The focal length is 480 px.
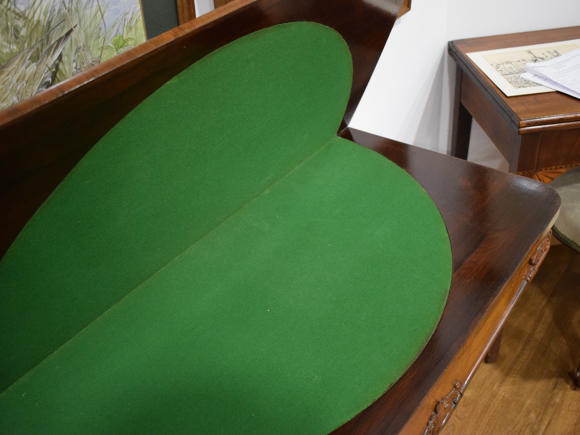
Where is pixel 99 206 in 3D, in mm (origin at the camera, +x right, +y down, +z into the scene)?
(-264, -15, 656)

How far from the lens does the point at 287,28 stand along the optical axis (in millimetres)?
767

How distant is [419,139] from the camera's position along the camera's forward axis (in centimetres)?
189

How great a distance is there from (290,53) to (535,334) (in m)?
1.34

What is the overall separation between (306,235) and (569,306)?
1.28 metres

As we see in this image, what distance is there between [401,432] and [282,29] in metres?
0.61

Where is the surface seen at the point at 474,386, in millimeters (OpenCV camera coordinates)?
(572, 526, 1492)

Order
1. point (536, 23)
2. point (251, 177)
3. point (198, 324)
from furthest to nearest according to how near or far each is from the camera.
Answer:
point (536, 23) → point (251, 177) → point (198, 324)

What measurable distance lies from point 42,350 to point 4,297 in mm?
141

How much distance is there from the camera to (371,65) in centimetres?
106

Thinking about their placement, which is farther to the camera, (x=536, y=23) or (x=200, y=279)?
(x=536, y=23)

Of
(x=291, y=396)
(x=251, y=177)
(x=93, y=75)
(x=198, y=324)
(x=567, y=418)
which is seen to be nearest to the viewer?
(x=93, y=75)

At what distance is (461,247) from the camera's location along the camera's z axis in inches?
33.5

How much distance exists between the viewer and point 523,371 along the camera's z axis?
1.52m

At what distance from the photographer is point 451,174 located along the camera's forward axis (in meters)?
1.01

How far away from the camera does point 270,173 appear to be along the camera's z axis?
3.20 ft

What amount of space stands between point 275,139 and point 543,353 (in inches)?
47.9

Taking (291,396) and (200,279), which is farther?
(200,279)

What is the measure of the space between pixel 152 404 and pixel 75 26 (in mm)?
565

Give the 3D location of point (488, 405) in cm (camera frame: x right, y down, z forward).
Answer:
(59, 56, 143)

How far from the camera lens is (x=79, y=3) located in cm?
70

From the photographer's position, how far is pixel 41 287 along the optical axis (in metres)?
0.64

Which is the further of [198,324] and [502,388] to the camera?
[502,388]
